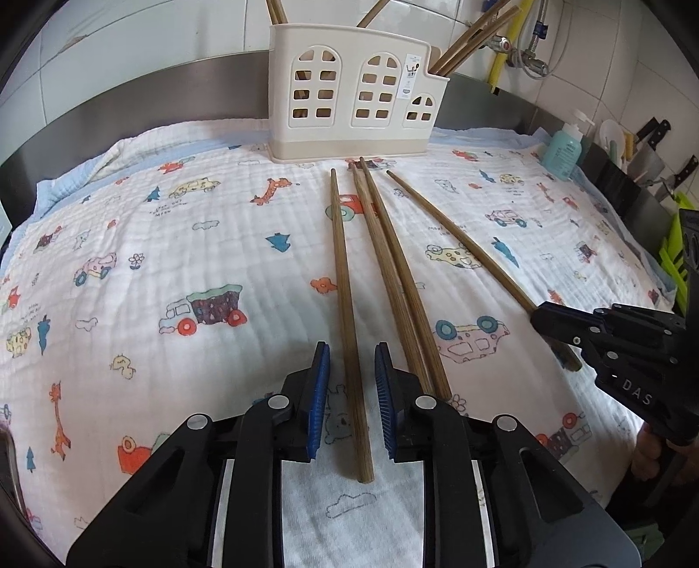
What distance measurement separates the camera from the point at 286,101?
7.69 inches

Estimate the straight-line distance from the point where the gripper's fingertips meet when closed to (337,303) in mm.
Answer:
29

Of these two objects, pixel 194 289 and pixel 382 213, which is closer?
pixel 194 289

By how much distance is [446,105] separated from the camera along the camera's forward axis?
0.377 meters

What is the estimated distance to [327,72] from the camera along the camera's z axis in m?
0.181

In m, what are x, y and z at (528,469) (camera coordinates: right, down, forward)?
(0.048, 0.051, 0.048)

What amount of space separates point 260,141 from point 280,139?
0.065 m

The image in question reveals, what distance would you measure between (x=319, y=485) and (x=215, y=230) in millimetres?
169

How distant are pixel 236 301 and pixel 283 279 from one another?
0.099 feet

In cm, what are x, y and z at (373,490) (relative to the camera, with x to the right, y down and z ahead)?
(0.9, 8.8, 8.8)

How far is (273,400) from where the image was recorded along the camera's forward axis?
0.251 ft

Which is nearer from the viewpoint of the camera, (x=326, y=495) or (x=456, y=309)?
(x=326, y=495)

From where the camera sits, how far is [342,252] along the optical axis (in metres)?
0.169

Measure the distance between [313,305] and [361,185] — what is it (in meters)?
0.129

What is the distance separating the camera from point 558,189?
340 mm

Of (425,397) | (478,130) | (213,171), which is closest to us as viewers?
(425,397)

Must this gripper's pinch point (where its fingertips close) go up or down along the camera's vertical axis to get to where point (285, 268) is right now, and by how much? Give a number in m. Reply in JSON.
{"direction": "up", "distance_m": 0.043}

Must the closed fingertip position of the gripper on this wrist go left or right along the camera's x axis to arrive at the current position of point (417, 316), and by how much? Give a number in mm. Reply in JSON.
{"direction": "right", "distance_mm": 36}

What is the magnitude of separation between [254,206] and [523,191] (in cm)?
32.5

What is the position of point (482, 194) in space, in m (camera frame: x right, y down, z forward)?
(0.142, -0.096, 0.258)

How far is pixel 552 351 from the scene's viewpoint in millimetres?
140

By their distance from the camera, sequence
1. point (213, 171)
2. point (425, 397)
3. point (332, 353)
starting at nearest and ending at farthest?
1. point (425, 397)
2. point (332, 353)
3. point (213, 171)

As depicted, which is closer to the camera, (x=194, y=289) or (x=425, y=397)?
(x=425, y=397)

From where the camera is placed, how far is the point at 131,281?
5.24 inches

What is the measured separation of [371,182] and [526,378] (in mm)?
196

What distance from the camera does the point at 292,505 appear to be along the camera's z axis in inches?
3.14

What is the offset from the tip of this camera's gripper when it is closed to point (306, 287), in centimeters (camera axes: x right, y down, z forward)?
(-2.6, -3.2, 2.1)
